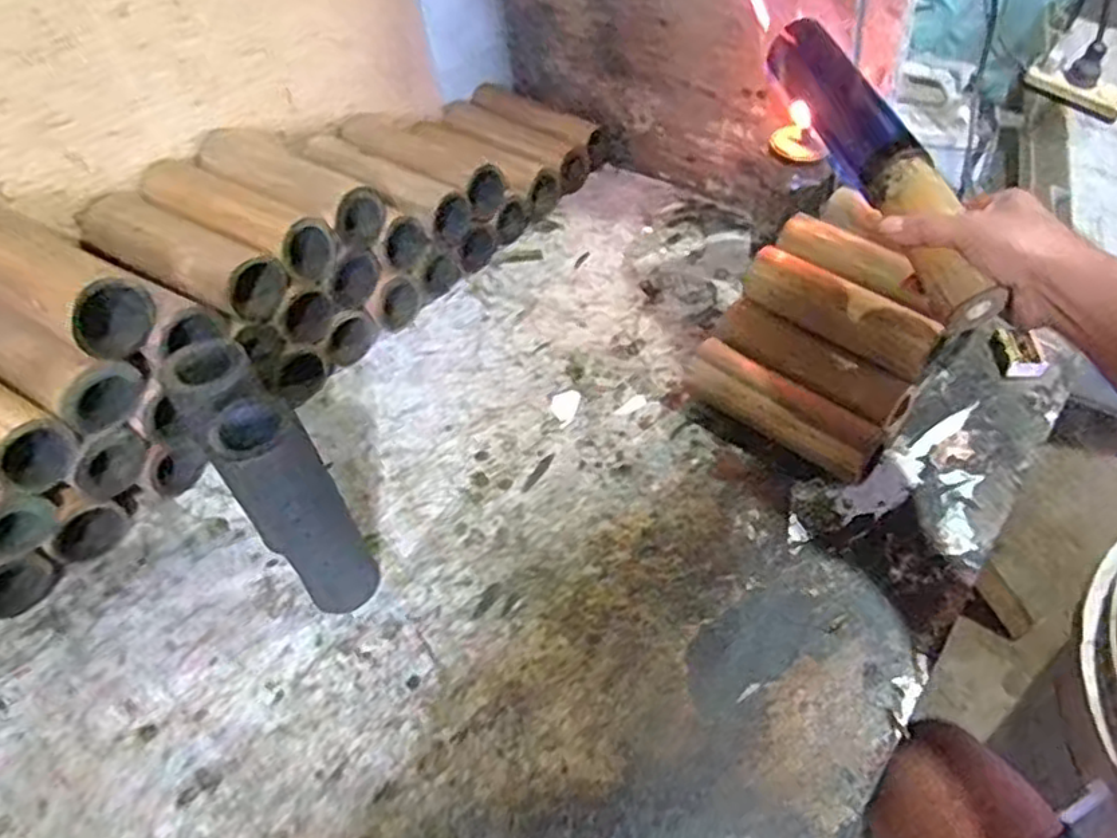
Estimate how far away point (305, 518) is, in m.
0.511
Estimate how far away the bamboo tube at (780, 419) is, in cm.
68.4
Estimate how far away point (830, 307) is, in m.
0.670
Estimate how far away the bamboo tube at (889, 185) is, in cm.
59.6
